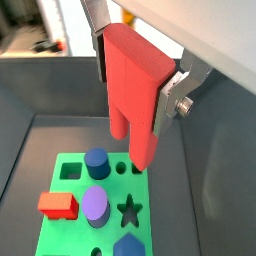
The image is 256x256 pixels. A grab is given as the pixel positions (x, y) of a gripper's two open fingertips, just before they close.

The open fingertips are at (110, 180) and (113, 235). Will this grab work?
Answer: No

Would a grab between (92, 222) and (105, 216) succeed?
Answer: No

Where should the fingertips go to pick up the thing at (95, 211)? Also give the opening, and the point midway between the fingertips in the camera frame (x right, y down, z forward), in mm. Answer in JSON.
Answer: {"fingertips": [[81, 221], [112, 195]], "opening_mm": 71, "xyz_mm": [-57, 124, 322]}

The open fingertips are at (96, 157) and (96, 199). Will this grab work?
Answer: No

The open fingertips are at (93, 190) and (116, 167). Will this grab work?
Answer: No

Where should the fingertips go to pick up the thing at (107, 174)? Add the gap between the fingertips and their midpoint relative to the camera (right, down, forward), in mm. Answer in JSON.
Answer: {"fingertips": [[83, 165], [113, 164]], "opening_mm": 71, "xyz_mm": [-63, 66, 367]}

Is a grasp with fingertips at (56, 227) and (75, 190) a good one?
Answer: Yes

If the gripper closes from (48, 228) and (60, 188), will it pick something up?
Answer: Yes

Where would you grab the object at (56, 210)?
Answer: [[39, 217], [81, 195]]

